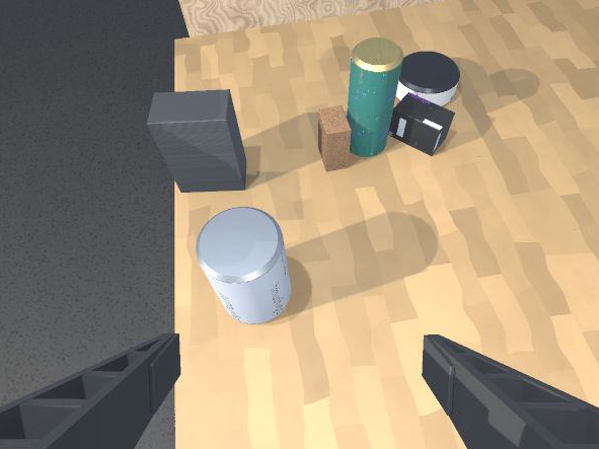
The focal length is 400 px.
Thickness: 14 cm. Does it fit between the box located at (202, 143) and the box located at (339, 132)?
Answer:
no
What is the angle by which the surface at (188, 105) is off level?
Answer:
roughly 0°
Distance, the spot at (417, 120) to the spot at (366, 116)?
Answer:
roughly 7 cm
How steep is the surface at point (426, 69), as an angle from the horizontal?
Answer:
roughly 0°
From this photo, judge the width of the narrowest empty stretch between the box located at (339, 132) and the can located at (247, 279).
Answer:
roughly 14 cm
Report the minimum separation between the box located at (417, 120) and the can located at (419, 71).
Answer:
roughly 2 cm
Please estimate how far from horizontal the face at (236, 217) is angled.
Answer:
roughly 0°
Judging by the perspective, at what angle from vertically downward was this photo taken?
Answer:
roughly 32°
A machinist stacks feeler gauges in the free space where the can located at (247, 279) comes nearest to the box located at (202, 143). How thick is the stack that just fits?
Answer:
roughly 10 cm
